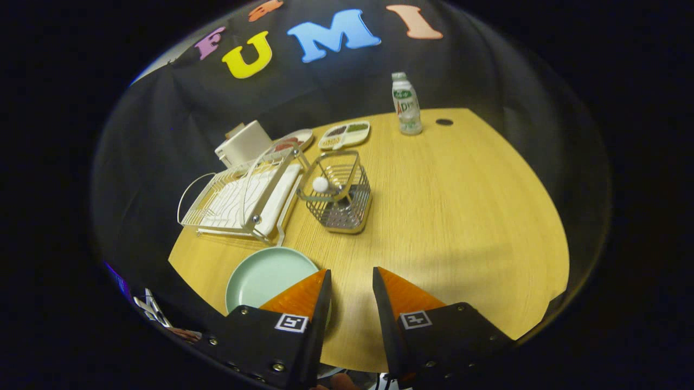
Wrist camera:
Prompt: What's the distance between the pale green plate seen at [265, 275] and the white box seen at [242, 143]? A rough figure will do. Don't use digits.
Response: twenty-one inches

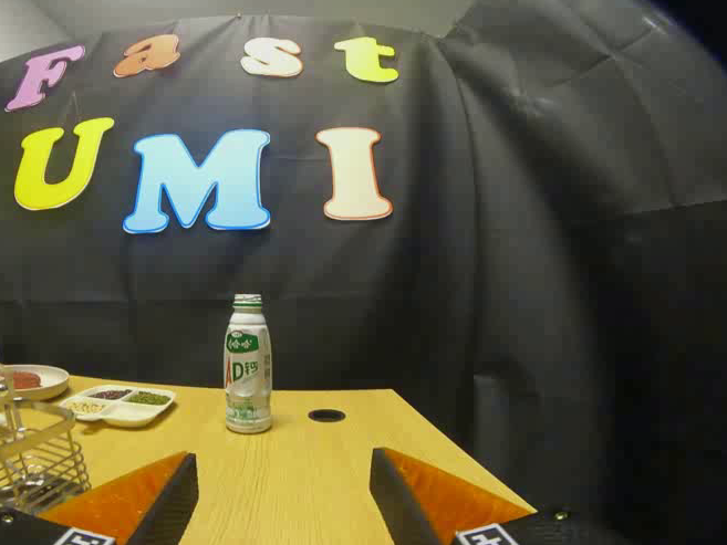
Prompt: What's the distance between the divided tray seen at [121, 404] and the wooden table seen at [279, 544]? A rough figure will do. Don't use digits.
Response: fourteen inches

